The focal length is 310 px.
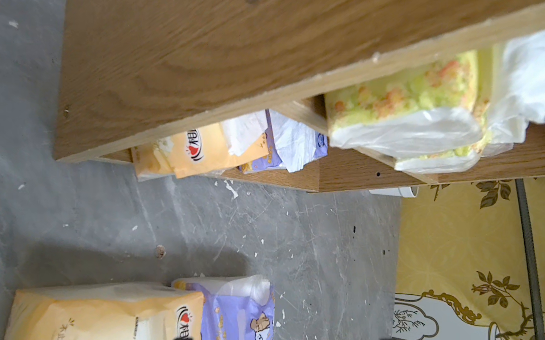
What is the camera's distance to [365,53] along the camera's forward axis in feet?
0.260

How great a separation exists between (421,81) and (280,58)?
42mm

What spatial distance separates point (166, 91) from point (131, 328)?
0.128 meters

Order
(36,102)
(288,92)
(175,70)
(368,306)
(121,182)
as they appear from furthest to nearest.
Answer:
(368,306)
(121,182)
(36,102)
(175,70)
(288,92)

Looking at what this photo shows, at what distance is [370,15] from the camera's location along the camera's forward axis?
7.9cm

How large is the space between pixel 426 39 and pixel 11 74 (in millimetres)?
222

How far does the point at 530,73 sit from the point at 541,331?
2.450 ft

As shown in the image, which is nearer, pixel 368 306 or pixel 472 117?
pixel 472 117

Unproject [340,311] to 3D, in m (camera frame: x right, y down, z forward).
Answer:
(0.111, 0.216, 0.496)

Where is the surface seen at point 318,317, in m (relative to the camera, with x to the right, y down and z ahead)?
(0.067, 0.200, 0.441)

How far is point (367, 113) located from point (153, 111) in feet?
0.294

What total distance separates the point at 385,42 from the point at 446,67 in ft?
0.078

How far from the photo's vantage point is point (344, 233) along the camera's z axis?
1.761 ft

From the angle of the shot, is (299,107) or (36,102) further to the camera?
(36,102)

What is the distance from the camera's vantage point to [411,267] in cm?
81.2

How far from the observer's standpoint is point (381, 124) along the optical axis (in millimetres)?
100

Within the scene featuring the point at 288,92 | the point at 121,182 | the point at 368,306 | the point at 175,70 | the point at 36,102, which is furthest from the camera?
the point at 368,306

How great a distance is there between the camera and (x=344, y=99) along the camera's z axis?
0.345 feet

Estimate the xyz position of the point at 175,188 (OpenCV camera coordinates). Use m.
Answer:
(-0.083, 0.015, 0.269)

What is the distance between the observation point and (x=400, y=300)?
2.571 feet

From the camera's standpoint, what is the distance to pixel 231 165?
9.11 inches

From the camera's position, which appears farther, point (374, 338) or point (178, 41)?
point (374, 338)

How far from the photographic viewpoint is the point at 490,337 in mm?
648
